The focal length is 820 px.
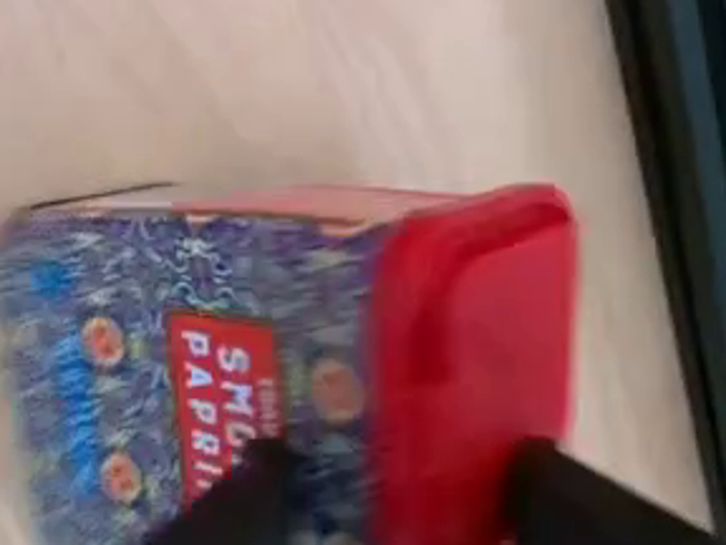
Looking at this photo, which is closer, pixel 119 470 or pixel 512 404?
pixel 512 404

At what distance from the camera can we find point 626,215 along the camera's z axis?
166 mm

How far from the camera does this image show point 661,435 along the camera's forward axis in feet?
0.592

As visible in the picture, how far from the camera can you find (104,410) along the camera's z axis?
11.7 cm

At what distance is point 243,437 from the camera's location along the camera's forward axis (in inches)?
3.94

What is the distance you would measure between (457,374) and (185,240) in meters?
0.039

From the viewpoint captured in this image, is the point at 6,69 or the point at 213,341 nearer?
the point at 213,341

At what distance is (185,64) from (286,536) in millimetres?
85

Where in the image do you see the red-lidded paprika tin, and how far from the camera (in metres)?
[328,392], 0.091 metres

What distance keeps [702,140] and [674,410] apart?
59 millimetres

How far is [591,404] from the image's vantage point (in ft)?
0.571

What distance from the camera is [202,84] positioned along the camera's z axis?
141mm

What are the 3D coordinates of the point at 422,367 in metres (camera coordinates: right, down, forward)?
(0.006, 0.010, 0.085)

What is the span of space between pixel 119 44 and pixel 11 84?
0.019 m

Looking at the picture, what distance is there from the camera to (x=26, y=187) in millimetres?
137

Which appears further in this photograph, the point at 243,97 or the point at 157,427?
the point at 243,97

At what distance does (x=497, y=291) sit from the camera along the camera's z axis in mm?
90

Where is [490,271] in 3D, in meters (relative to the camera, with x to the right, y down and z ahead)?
(0.014, 0.000, 0.089)
